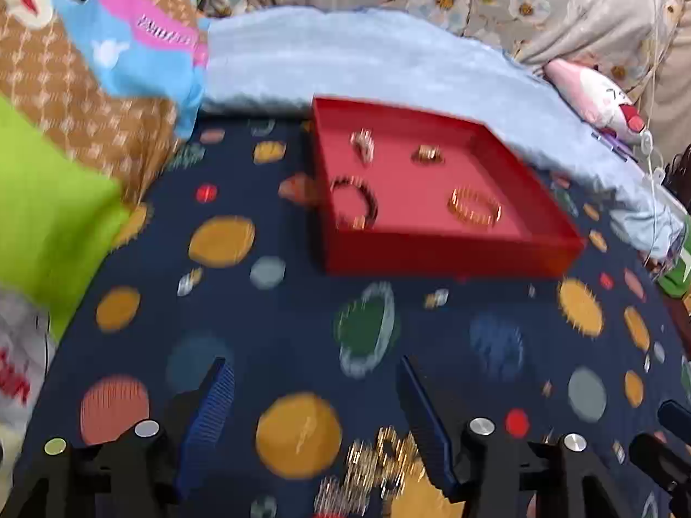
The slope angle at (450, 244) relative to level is 89 deg.
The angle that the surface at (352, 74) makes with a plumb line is 86 deg.
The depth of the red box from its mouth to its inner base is 4.8 cm.
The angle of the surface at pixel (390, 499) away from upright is 90 deg.
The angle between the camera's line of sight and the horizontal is 46 deg.
